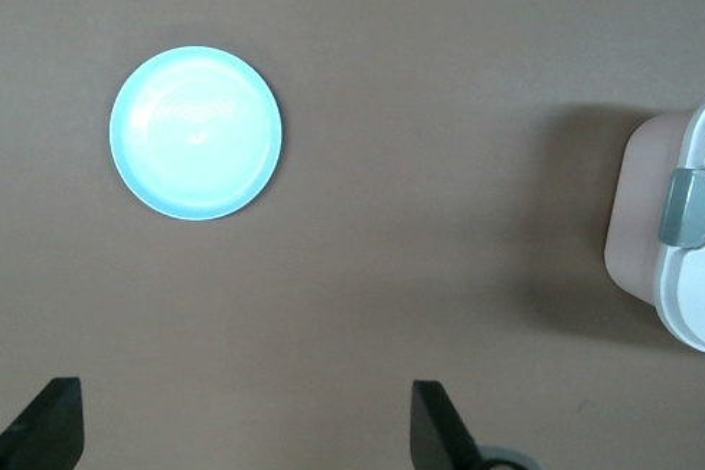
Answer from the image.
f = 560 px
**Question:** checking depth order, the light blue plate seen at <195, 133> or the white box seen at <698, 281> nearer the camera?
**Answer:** white box

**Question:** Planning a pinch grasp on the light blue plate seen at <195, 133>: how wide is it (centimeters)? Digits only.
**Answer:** 19.0

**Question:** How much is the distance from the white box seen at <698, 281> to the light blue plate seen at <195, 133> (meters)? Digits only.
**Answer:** 0.487

